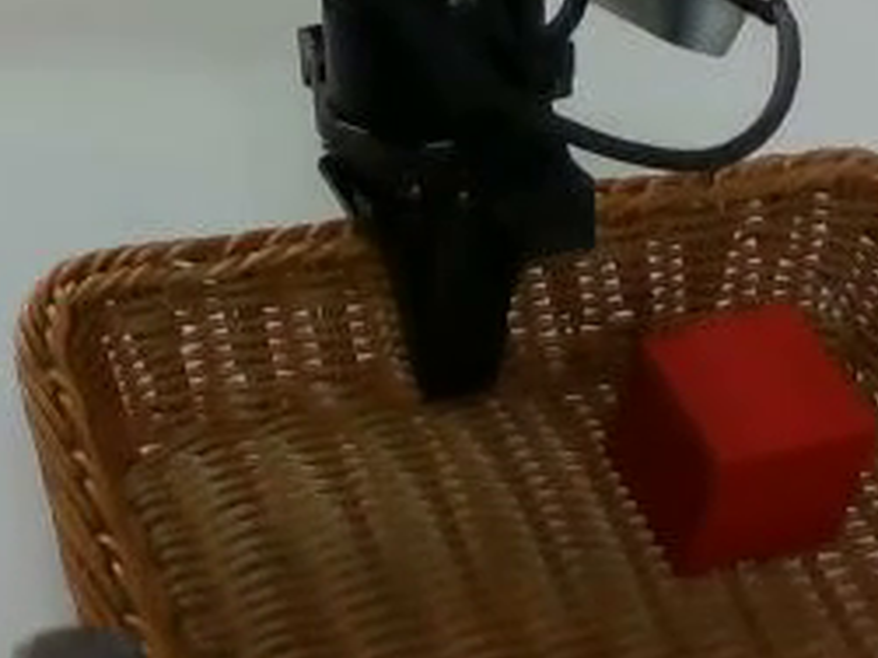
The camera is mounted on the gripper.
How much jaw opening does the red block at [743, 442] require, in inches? Looks like 2.8 in.
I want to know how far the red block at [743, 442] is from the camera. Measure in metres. Estimated at 0.593 m.
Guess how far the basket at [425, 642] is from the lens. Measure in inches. It's 23.1 in away.
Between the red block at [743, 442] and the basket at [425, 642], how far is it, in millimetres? About 104 mm apart.
